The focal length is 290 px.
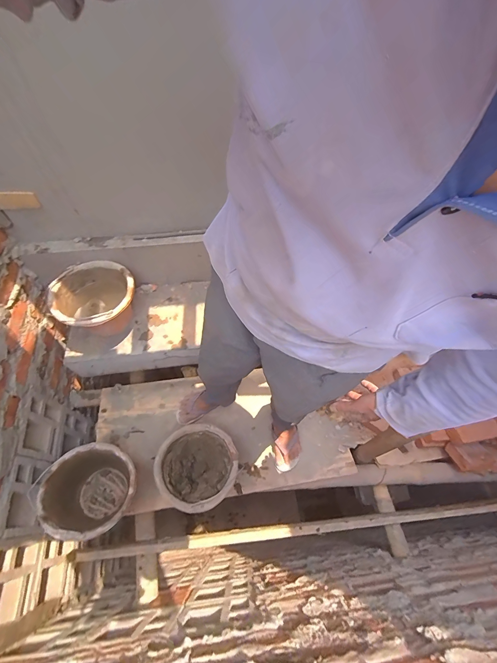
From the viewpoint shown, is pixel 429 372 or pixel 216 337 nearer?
pixel 429 372

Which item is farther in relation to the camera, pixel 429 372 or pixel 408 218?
pixel 429 372

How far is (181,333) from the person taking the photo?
101.1cm

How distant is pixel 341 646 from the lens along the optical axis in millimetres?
474

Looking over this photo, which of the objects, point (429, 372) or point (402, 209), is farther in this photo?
point (429, 372)

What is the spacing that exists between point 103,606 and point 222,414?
25.89 inches

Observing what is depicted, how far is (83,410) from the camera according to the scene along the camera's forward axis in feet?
3.953

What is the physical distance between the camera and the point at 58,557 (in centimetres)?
94.5

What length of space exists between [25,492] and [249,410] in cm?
73.4

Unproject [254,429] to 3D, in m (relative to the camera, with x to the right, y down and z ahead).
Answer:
(0.025, 0.376, 1.110)

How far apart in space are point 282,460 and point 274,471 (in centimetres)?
5.0

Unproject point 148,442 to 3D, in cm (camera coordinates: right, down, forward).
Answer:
(-36.6, 40.7, 106.5)

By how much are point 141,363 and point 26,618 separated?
72.2 centimetres

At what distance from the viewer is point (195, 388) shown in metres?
1.176

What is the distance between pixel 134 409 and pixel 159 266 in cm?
55.3

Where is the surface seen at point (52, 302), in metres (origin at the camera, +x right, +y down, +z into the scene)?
(-0.588, -0.088, 0.870)

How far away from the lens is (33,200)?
2.640ft

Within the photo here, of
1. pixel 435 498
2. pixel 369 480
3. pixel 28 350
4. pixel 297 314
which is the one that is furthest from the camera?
pixel 435 498

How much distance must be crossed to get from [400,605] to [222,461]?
540 mm

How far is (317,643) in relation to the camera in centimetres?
50.0

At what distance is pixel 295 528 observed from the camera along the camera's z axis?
99.6 centimetres

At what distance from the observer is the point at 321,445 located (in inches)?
43.40

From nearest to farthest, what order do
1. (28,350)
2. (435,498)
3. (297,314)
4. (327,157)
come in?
(327,157), (297,314), (28,350), (435,498)
